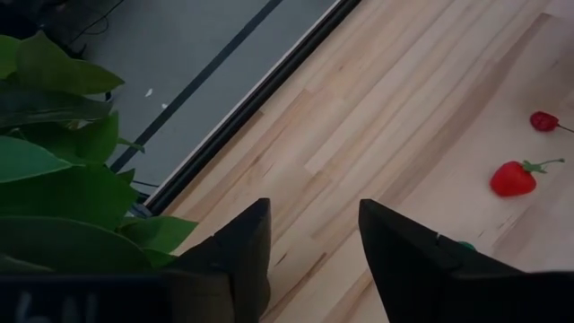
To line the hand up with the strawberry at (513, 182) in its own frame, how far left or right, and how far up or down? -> To line the gripper up with the strawberry at (513, 182) in its own frame, it should move 25.5 cm to the right and 8.2 cm down.
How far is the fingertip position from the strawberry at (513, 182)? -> The strawberry at (513, 182) lies roughly 34.5 cm from the fingertips.
